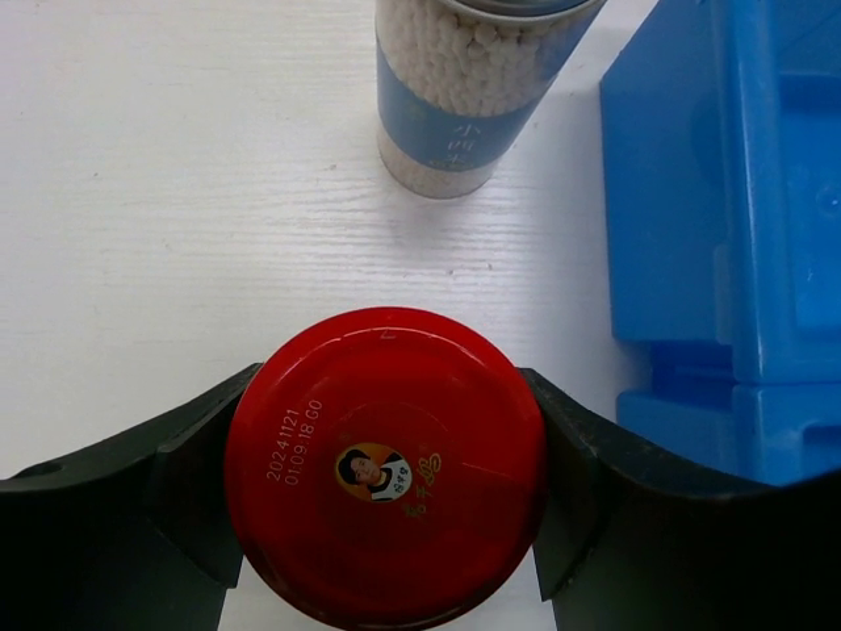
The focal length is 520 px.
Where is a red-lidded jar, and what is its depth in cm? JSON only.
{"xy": [386, 454], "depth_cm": 10.2}
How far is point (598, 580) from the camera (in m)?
0.08
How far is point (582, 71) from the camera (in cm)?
25.2
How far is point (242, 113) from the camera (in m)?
0.24
